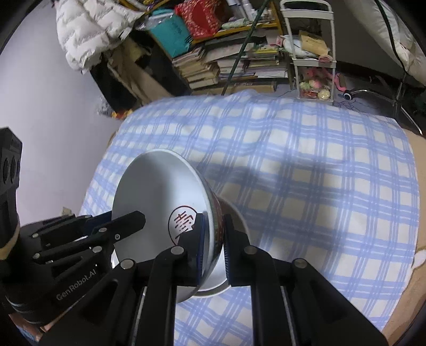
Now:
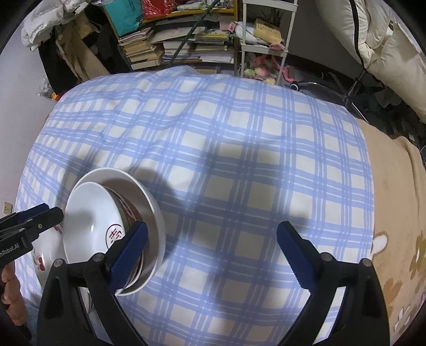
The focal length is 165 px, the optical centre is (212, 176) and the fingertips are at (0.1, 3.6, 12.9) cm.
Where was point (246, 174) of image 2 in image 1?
[315, 197]
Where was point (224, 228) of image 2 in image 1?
[296, 243]
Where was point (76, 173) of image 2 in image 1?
[156, 189]
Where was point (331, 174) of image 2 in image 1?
[383, 194]
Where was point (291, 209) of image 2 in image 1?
[349, 227]
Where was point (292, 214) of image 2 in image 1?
[350, 231]
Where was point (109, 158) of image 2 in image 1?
[192, 180]
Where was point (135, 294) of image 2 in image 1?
[208, 298]
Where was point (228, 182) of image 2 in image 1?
[300, 204]
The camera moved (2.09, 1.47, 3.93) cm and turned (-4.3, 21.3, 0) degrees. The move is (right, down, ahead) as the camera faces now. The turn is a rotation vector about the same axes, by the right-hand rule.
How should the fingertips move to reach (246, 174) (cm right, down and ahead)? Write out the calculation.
Same point in image 1: (315, 197)
Lens distortion: too large to triangulate
Depth ~ 19.5 cm
Right of the camera = (x - centre x) * depth / focal length = (246 - 212) * 19.5 / 165 = 4.0 cm
Down from the camera = (y - centre y) * depth / focal length = (174 - 176) * 19.5 / 165 = -0.2 cm
Offset = (right, down, depth) - fingertips = (4.0, -0.2, 19.5) - (0.1, 3.6, 12.9) = (3.9, -3.8, 6.6) cm
Between the fingers? no
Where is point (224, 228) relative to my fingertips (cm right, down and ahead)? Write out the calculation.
Same point in image 1: (296, 243)
Lens distortion: too large to triangulate
Depth ~ 17.6 cm
Right of the camera ~ 1.3 cm
Down from the camera ~ 5.7 cm
Offset = (right, down, depth) - fingertips = (1.3, 5.7, 17.6) - (0.1, 3.6, 12.9) = (1.2, 2.1, 4.7) cm
Between the fingers? no
